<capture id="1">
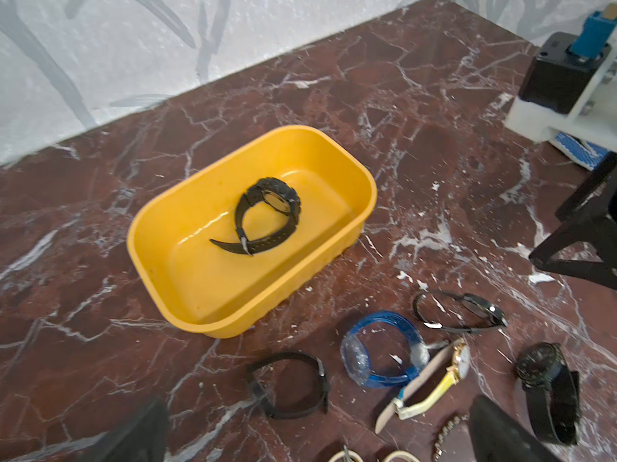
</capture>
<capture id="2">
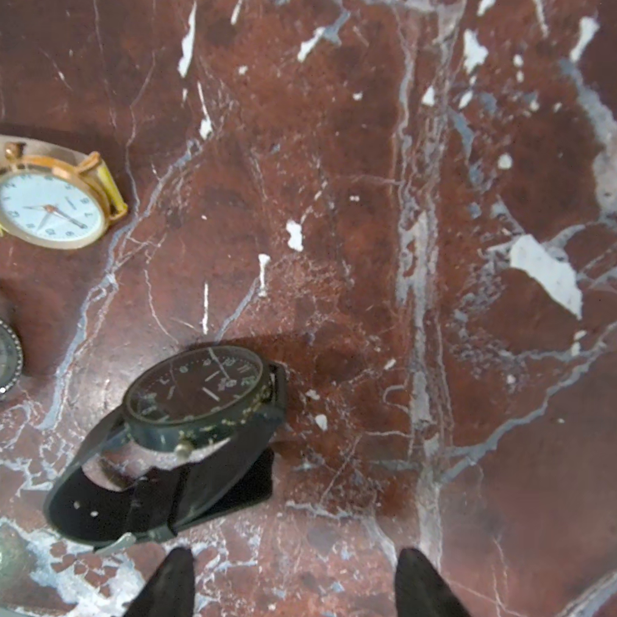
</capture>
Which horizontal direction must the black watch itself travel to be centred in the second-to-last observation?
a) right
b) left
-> b
